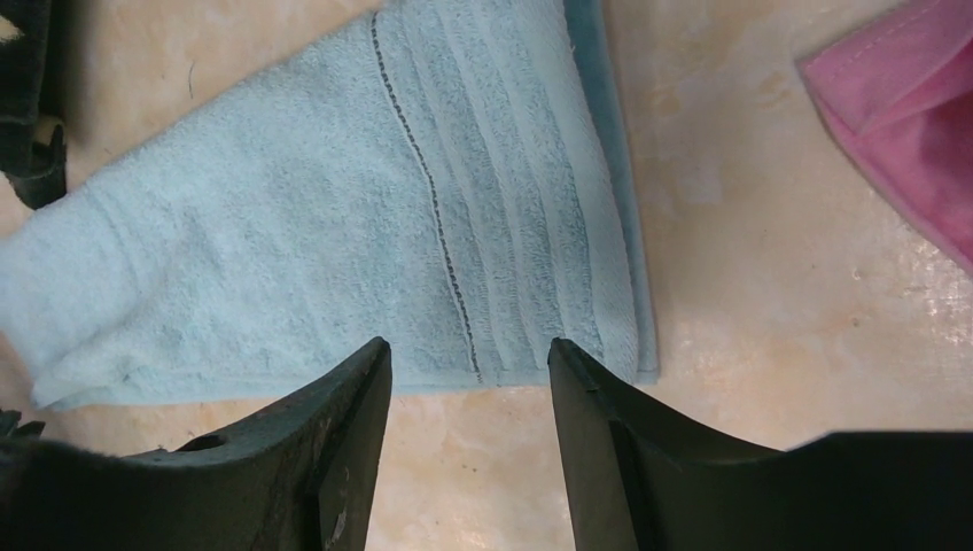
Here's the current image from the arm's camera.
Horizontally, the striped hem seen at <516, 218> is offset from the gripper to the right.
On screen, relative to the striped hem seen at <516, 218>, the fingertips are lower.
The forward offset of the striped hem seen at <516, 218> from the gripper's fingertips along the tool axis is 5.2 centimetres.
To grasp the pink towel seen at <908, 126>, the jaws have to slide right.
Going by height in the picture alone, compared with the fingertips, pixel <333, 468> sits lower.
